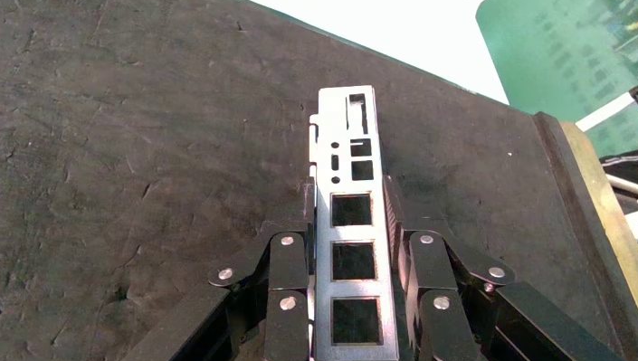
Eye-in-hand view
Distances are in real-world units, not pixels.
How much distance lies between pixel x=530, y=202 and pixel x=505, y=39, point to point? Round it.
94 in.

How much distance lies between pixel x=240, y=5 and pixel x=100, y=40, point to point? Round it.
3 in.

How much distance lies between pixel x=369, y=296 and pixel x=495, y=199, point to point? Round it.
6 in.

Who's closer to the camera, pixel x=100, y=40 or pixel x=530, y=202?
Pixel x=100, y=40.

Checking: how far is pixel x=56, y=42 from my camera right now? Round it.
6 in.

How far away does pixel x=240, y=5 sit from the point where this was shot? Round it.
9 in.

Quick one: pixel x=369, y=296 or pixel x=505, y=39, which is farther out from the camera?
Pixel x=505, y=39.

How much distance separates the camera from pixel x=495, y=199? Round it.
9 in.

